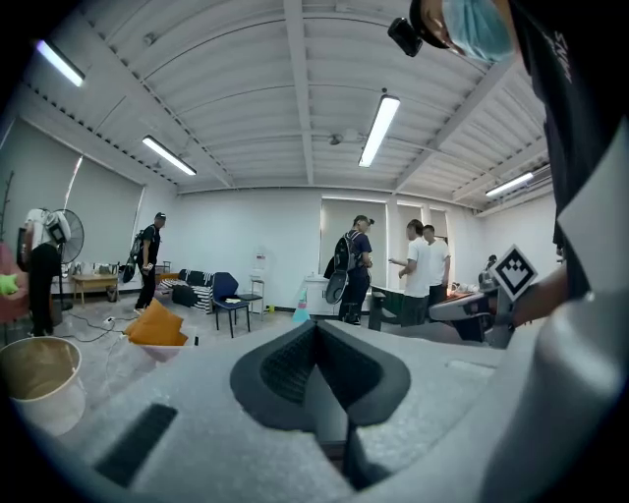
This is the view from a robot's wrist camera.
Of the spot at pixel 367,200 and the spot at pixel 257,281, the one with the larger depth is the spot at pixel 367,200.
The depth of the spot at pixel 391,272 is 3.1 metres.
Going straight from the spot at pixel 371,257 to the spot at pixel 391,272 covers 0.6 metres.
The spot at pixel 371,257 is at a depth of 3.2 metres.
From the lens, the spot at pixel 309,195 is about 3.3 metres away.
